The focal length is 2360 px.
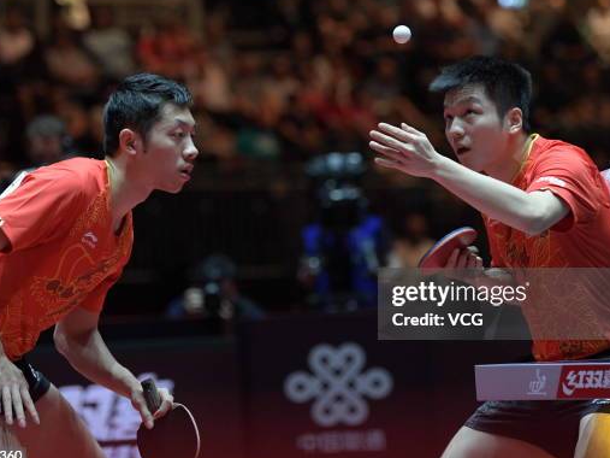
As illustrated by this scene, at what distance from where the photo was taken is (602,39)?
22548 millimetres

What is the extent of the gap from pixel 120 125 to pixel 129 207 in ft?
0.94

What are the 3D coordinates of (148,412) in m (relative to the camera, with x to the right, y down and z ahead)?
(-0.55, 0.65, 8.33)

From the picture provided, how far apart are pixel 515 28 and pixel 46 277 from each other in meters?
15.3

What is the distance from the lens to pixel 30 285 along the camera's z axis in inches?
308

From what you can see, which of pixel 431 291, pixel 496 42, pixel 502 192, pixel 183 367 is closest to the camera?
pixel 502 192

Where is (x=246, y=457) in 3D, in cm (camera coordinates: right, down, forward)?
(-35, 134, 1389)

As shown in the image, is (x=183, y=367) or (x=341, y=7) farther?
(x=341, y=7)

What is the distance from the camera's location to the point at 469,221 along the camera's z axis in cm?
1843

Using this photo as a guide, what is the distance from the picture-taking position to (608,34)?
22.5 m

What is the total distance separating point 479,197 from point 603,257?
3.55ft

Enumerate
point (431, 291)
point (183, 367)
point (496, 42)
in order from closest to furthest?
point (431, 291) < point (183, 367) < point (496, 42)

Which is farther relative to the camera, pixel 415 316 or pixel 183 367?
pixel 183 367

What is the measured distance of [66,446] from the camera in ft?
27.2

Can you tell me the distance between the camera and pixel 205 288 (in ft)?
50.0

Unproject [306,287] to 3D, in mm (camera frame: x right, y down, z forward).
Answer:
(8, 405, 16361)

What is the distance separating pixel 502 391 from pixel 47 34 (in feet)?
45.6

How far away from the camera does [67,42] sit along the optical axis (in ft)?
64.4

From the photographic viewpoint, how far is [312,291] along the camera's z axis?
16142 mm

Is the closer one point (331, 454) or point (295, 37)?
point (331, 454)

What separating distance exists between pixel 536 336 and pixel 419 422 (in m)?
5.76

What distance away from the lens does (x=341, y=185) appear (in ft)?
53.7

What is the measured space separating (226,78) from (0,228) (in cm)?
1412
